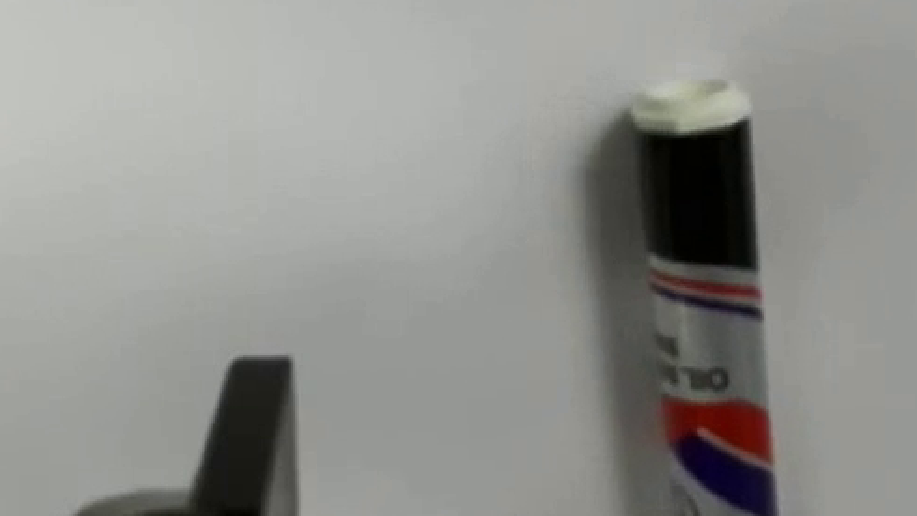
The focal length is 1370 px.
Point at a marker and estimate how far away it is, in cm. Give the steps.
Position in the image: (684, 111)
Edges: (661, 399), (767, 391)
Apparent size = √((767 − 661)² + (399 − 391)²) = 106 px
Physical size ≈ 1.5 cm
Distance = focal length × physical size / apparent size = 1370 × 1.5 / 106 = 19.4 cm
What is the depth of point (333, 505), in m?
0.225
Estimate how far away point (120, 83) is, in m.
0.205
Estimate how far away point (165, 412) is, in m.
0.222
